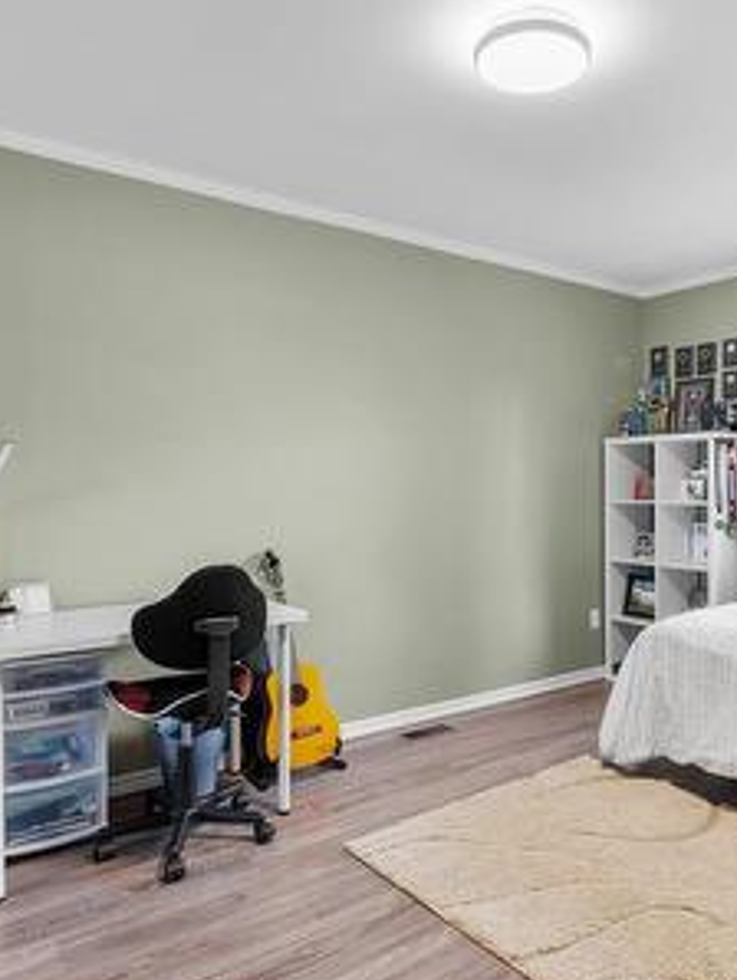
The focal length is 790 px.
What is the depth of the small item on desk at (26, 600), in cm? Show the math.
Edges: (5, 597), (51, 597)
Physical span ≈ 16.3 cm
Apparent span = 51 - 5 = 46 px
Distance from the camera = focal length × physical span / apparent span = 790 × 16.3 / 46 = 279.9 cm
